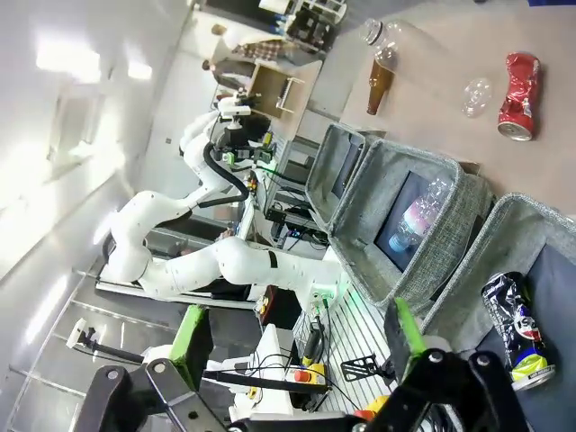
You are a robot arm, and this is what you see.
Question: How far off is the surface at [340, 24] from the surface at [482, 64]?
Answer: 4.44 m.

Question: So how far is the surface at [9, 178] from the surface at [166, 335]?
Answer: 2.31 m.

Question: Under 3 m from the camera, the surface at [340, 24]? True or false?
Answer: False.

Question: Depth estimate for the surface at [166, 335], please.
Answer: 3.30 m.

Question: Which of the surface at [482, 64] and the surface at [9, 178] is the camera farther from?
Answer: The surface at [9, 178].

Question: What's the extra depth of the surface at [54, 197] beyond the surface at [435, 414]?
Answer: 1.95 m.

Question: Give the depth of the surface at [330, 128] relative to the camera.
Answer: 0.91 m.

